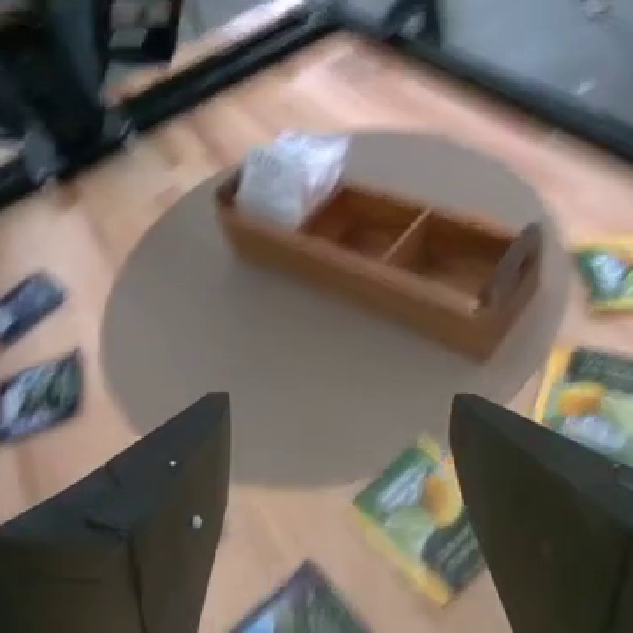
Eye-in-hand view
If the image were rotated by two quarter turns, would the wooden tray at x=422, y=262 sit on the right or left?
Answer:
left
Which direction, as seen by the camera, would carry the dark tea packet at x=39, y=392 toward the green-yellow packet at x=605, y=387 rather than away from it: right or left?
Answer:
right
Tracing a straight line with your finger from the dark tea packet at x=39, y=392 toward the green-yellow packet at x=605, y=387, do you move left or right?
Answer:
right
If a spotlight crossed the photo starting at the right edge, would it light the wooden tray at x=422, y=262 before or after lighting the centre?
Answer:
before
